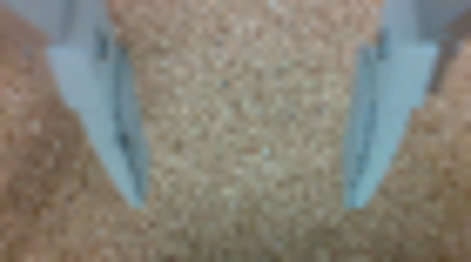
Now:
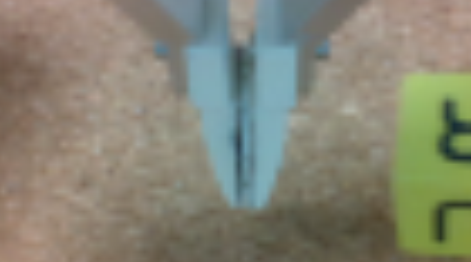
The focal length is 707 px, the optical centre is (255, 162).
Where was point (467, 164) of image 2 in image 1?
out of view
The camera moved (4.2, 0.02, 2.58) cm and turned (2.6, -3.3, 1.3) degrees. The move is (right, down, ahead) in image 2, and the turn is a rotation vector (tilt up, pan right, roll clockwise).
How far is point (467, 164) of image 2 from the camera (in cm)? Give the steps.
Same point in image 1: out of view, so can't triangulate
Depth by eye ≈ 16.4 cm
